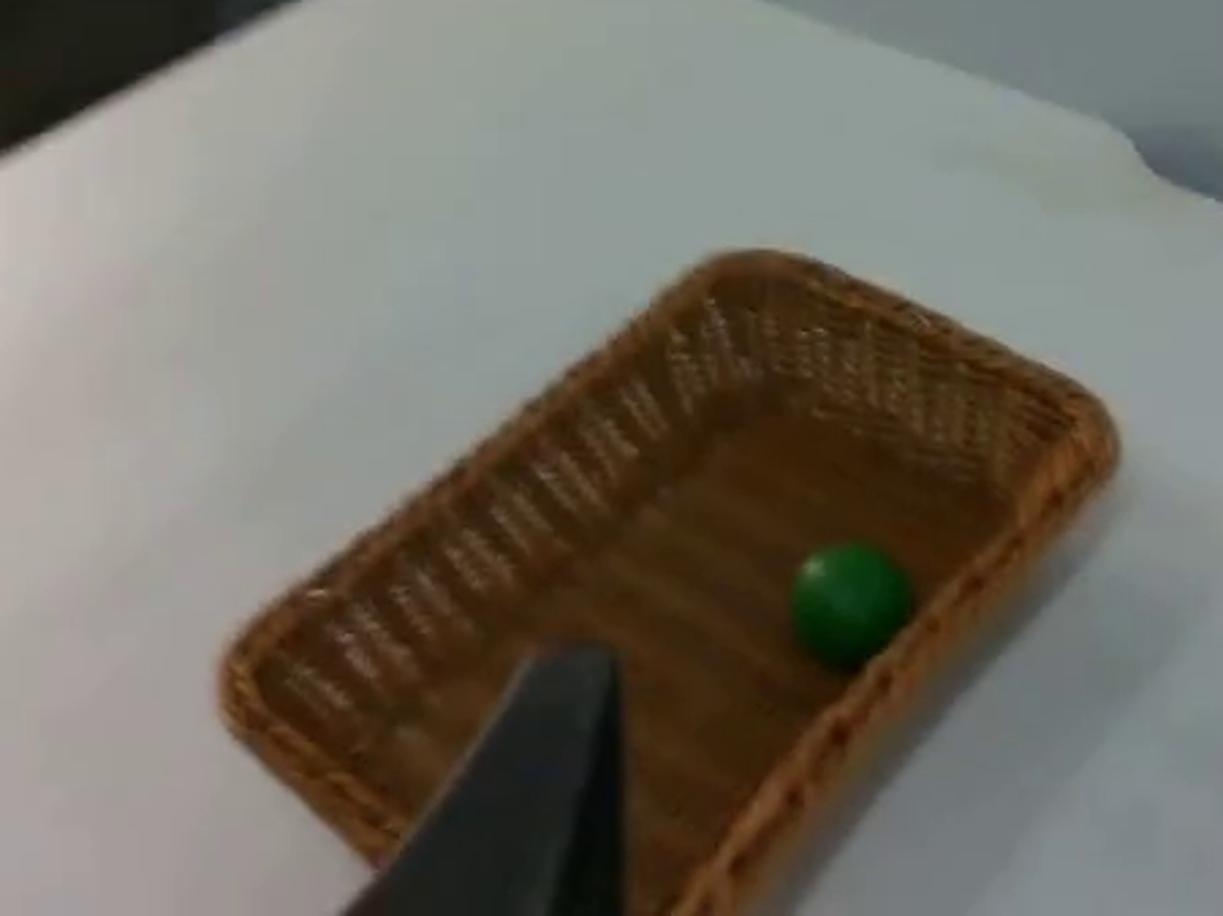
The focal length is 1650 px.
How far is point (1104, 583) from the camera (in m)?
0.626
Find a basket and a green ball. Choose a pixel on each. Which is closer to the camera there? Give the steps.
Basket: pixel (781, 411), depth ≈ 69.9 cm
Green ball: pixel (852, 602), depth ≈ 56.8 cm
Comparison: 56.8 < 69.9
Closer: green ball
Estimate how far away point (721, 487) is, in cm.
66.7
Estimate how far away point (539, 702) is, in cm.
10.2
